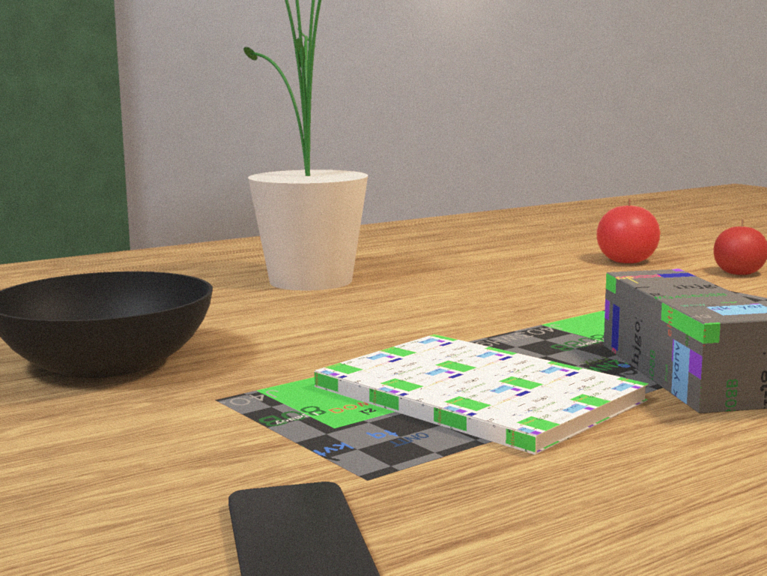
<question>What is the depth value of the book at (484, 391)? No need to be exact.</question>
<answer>Approximately 80 centimetres</answer>
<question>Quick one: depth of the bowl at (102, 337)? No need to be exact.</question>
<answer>Approximately 83 centimetres</answer>
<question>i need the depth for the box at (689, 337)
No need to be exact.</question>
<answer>Approximately 79 centimetres</answer>
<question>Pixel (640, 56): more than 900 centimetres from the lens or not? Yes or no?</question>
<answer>No</answer>
